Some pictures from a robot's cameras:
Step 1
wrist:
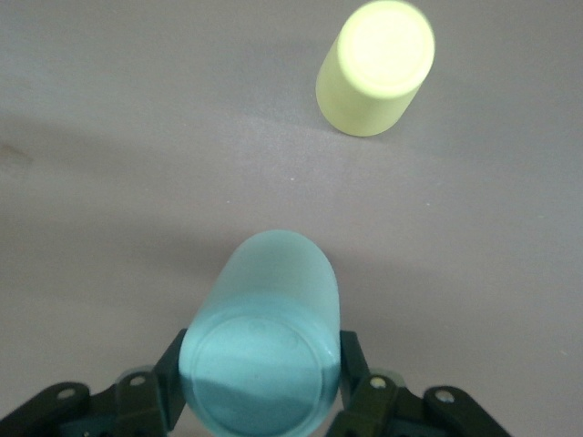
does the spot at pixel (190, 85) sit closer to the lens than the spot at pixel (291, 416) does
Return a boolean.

false

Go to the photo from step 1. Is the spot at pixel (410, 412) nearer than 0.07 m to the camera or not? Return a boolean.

false

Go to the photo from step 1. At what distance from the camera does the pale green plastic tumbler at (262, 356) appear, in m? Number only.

0.115

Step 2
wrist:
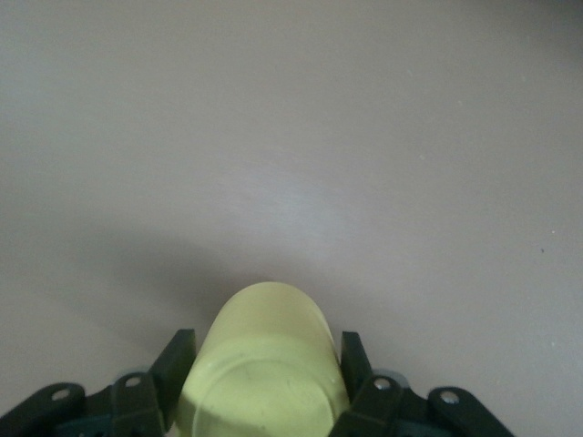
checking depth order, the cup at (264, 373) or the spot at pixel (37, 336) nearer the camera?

cup at (264, 373)

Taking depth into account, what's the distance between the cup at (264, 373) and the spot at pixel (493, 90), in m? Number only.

0.263

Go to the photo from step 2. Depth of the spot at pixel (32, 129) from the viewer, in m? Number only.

0.249

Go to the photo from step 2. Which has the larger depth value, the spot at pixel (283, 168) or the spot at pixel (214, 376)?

spot at pixel (283, 168)

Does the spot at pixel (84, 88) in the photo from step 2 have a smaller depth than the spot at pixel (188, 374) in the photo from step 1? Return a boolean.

false

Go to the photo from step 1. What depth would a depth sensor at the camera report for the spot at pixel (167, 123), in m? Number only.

0.288

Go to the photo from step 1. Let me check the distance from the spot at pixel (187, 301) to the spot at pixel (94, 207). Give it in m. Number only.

0.111

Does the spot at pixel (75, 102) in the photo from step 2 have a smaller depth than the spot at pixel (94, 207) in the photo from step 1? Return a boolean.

true

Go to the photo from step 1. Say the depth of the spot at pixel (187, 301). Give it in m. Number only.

0.298

